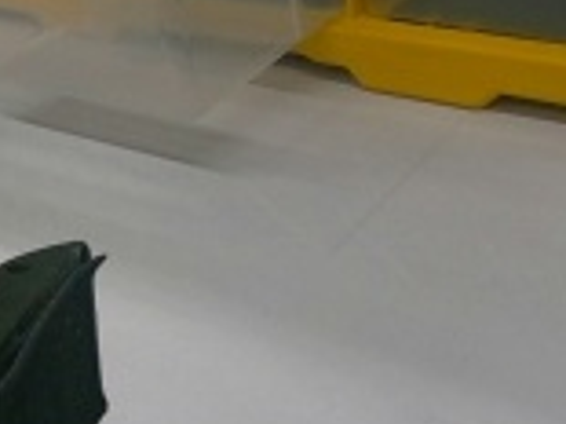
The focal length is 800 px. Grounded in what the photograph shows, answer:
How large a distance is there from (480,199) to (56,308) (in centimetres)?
19.2

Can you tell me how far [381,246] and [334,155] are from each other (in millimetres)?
59

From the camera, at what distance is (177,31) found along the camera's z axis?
0.250 metres

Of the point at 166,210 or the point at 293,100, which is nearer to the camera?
the point at 166,210

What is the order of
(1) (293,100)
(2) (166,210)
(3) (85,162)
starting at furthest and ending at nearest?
(1) (293,100), (3) (85,162), (2) (166,210)

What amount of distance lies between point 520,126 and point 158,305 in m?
0.153

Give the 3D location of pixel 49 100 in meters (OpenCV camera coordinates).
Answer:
(-0.101, -0.048, 0.350)

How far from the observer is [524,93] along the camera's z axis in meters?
0.291

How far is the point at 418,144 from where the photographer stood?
29.0cm

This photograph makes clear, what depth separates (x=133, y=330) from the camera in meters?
0.215

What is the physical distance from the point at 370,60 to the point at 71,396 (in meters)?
0.250

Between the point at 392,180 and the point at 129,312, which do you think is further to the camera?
the point at 392,180

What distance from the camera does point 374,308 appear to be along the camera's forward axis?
21.5 cm

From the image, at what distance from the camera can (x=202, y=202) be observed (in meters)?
0.269

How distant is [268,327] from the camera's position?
212 millimetres

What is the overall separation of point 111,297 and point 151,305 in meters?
0.013

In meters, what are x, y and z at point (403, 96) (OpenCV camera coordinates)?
(0.048, -0.045, 0.321)

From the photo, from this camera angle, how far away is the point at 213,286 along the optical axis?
229 millimetres

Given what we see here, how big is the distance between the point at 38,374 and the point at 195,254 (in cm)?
16.3

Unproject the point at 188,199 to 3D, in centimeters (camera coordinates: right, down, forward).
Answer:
(-3.2, -0.4, 27.1)

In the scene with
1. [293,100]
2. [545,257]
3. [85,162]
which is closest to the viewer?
[545,257]

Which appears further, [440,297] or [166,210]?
[166,210]

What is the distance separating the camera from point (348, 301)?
218 mm
